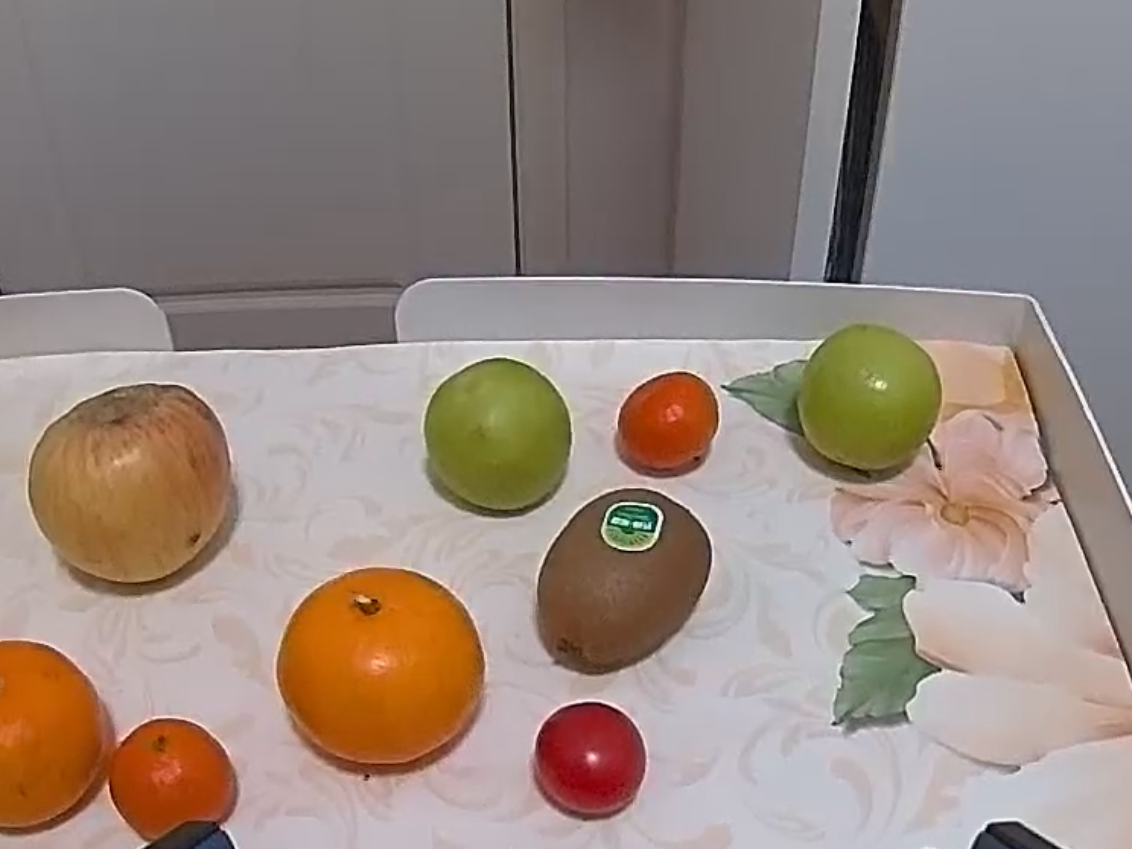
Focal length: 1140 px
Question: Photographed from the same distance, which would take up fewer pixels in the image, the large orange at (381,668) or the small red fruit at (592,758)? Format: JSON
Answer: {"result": "the small red fruit"}

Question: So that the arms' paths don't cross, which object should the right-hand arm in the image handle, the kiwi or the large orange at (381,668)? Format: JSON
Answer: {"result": "the kiwi"}

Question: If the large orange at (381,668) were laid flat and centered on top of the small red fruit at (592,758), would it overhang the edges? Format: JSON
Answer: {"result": "yes"}

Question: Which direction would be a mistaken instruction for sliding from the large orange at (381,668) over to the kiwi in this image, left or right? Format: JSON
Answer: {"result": "left"}

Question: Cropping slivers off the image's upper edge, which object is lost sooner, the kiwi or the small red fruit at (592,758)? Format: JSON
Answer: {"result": "the kiwi"}

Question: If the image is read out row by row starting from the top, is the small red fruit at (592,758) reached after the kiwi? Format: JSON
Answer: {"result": "yes"}

